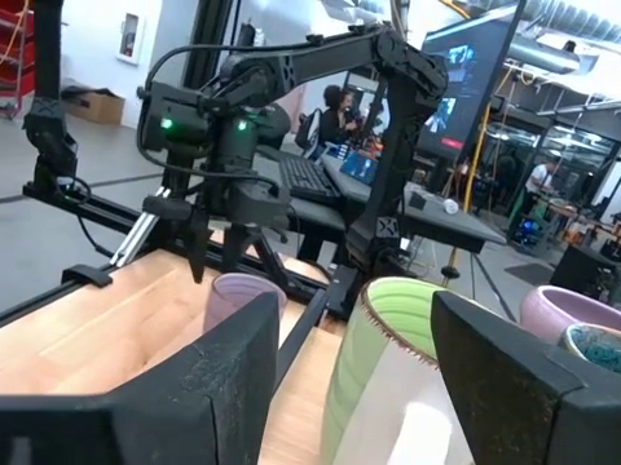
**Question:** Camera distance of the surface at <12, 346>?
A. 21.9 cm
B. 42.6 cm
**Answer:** B

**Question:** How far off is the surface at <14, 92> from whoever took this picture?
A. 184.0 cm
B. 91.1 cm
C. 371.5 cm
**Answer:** C

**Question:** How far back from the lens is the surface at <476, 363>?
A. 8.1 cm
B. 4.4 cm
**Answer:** A

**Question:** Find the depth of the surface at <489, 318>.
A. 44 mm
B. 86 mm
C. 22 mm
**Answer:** B

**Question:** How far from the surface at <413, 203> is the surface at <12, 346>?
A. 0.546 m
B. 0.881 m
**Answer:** B

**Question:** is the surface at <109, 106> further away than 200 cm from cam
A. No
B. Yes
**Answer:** B

